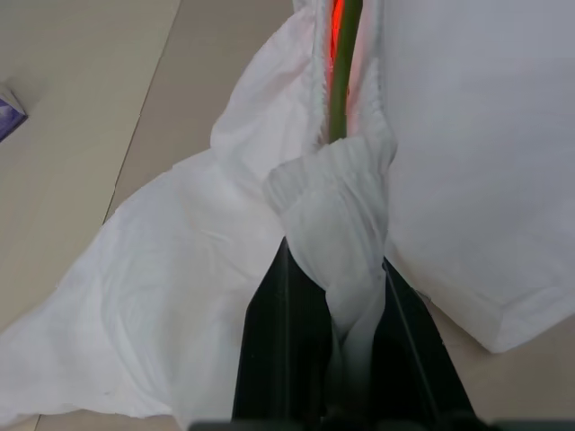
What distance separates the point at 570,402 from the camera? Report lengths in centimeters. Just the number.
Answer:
13.7
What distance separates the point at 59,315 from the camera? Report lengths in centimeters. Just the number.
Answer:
20.2
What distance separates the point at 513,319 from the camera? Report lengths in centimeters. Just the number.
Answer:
14.6
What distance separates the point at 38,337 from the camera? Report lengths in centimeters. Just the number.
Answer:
20.3
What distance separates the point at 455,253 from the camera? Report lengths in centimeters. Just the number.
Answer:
16.4
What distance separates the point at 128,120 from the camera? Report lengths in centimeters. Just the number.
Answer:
30.5
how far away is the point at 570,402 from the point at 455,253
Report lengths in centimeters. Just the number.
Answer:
7.0
